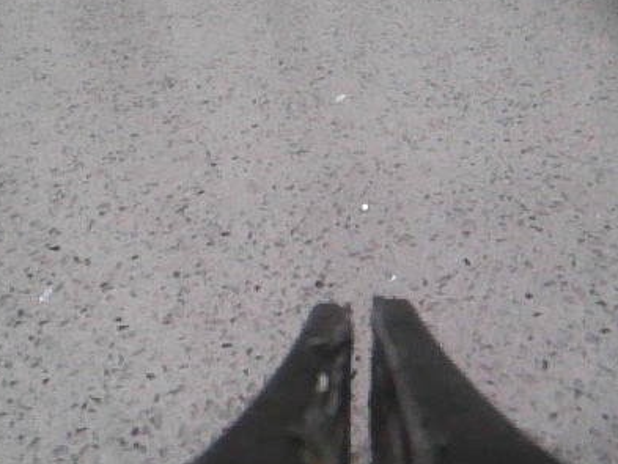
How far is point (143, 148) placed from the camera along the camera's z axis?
10.12 inches

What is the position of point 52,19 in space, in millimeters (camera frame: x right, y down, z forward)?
(-115, -96, 351)

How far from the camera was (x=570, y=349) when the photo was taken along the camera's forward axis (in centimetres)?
17.4

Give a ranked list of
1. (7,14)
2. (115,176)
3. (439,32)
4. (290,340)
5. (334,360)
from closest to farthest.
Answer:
(334,360), (290,340), (115,176), (439,32), (7,14)

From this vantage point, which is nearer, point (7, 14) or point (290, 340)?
point (290, 340)

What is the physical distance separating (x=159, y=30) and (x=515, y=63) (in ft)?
0.498

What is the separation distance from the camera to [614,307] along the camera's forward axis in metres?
0.183

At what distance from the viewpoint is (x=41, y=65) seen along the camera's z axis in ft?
1.032

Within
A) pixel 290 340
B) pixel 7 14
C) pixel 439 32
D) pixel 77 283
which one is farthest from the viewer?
pixel 7 14

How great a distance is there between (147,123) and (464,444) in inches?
8.52

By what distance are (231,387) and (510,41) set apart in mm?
190

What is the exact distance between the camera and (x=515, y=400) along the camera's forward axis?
16.5 centimetres

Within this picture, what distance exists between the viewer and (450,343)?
0.588 ft

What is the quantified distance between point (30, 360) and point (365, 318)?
3.07 inches

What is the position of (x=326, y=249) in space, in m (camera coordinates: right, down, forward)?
(0.005, 0.005, 0.209)

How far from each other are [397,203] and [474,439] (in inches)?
5.91

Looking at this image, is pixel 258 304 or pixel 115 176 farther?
pixel 115 176

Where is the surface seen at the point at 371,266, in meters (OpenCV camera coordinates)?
(0.016, 0.009, 0.202)

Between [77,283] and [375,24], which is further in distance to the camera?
[375,24]

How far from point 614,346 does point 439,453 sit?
11.8 cm

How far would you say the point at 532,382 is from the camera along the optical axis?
16.8 cm

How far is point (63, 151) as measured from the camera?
26.0 centimetres

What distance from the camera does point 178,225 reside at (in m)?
0.223
